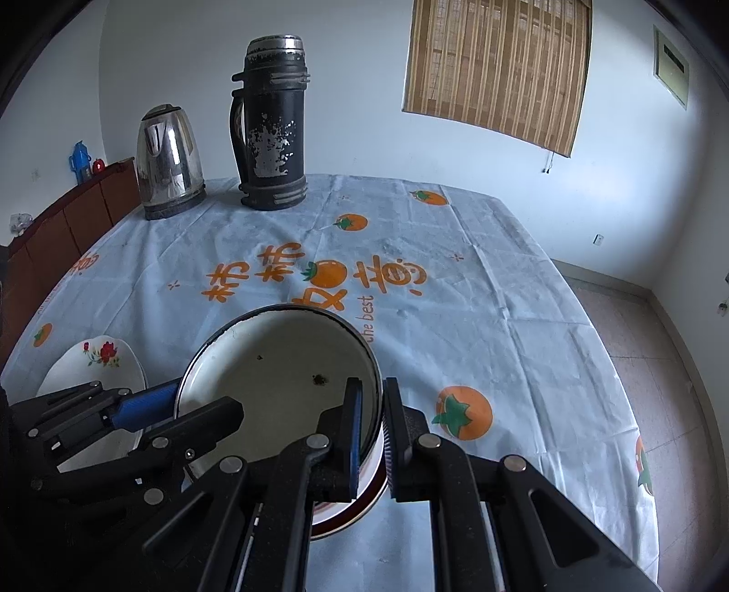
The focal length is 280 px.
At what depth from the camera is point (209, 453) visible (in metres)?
0.115

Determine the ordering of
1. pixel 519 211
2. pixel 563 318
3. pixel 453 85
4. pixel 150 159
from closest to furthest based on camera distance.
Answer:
pixel 563 318
pixel 150 159
pixel 453 85
pixel 519 211

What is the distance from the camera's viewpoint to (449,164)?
1.514m

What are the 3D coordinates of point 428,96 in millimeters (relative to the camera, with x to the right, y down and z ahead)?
(360, -1278, 1256)

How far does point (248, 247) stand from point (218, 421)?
12.73 inches

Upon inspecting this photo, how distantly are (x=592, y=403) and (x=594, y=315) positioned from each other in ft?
6.658

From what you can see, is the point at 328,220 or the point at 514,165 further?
the point at 514,165

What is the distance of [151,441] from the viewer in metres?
0.072

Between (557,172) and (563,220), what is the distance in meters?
0.386

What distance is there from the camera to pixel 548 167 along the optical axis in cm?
139.9

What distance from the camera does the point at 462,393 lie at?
0.773 ft

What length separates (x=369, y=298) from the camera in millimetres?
315

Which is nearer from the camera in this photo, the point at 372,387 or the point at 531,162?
the point at 372,387

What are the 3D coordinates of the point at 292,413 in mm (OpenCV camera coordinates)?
(-43, 57, 150)

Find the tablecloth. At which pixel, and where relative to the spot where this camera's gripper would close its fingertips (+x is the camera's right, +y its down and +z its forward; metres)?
[454,319], offset (0.096, -0.029, 0.173)

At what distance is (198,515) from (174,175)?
0.617 metres

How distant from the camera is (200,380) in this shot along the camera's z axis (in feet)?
0.429

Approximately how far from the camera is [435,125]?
135.6cm
